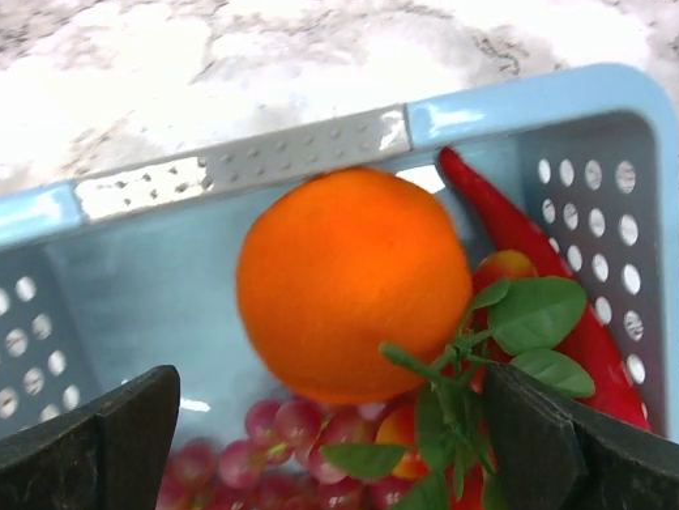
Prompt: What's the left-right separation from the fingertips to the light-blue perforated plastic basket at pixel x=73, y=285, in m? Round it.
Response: 0.11 left

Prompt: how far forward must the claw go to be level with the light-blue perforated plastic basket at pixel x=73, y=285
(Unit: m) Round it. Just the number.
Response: 0.06

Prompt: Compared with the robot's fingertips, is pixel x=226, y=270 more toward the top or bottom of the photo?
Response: top

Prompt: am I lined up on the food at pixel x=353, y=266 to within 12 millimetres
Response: no

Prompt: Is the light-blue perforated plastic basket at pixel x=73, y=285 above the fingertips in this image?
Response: yes

